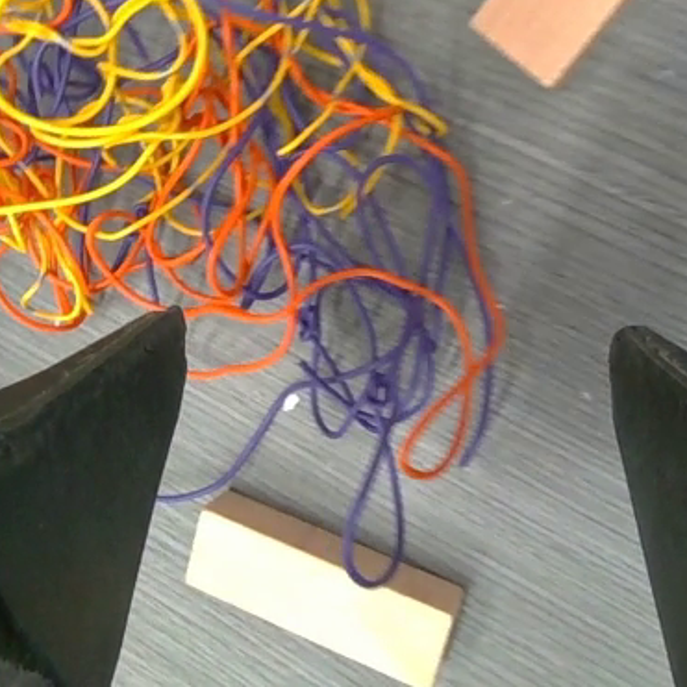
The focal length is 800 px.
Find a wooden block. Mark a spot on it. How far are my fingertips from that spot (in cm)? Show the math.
Where the fingertips would meet: at (393, 336), depth ≈ 14.9 cm
Wooden block: at (265, 558), depth ≈ 21.9 cm
Ahead = object depth − fingertip depth = 21.9 − 14.9 = 7.0 cm
Right of the fingertips ≈ -3.7 cm
Down from the fingertips ≈ 6.9 cm
Straight-line distance = √(ahead² + right² + down²) = √(7.0² + (-3.7)² + 6.9²) = 10.5 cm
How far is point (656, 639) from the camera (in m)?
0.206
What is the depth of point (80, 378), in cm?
10.6
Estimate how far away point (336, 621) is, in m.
0.215
